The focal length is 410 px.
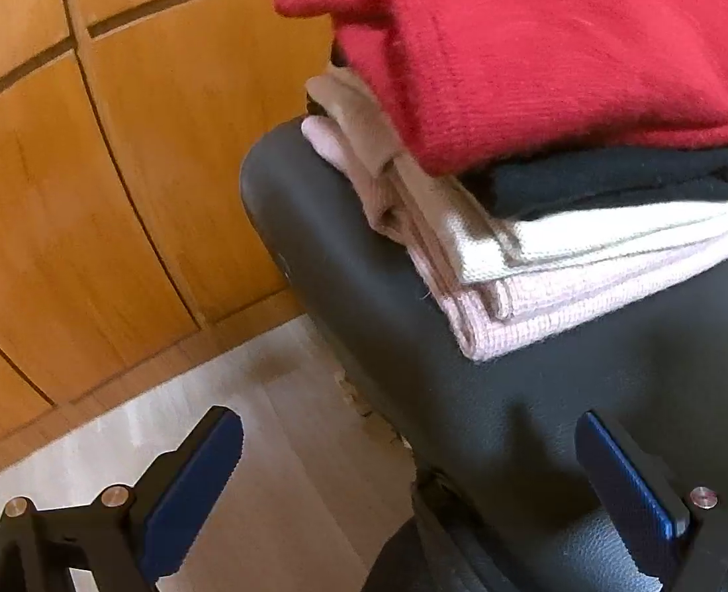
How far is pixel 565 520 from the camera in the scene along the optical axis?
0.414 feet

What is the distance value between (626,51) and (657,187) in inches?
2.40

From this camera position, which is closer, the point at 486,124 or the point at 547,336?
the point at 486,124

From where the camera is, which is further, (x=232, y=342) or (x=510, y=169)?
(x=232, y=342)

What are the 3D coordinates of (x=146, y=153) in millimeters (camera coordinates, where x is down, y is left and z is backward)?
(-212, 337, -531)

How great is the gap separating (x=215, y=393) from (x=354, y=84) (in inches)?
31.18

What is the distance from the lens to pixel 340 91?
26.3 cm

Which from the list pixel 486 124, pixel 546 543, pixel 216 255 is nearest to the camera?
pixel 486 124

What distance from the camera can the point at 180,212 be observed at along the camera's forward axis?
628 millimetres

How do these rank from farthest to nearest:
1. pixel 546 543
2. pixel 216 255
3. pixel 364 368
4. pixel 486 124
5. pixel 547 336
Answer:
pixel 216 255 → pixel 364 368 → pixel 547 336 → pixel 546 543 → pixel 486 124

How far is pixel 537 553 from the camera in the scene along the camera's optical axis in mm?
125

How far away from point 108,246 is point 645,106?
0.720 m

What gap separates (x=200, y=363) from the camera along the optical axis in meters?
0.883

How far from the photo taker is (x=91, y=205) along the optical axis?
0.527 m

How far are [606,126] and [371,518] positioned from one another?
73.7 cm

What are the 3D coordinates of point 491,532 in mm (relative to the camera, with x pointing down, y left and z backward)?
(105, -54, -151)

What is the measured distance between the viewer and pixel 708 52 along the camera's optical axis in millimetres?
96

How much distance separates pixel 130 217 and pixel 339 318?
524 mm

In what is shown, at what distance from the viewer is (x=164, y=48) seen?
0.440 meters

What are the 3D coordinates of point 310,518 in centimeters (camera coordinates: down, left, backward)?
(41.7, 11.0, -67.9)

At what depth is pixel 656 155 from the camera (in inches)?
4.54

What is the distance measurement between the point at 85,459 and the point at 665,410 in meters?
1.083

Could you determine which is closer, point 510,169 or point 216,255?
point 510,169
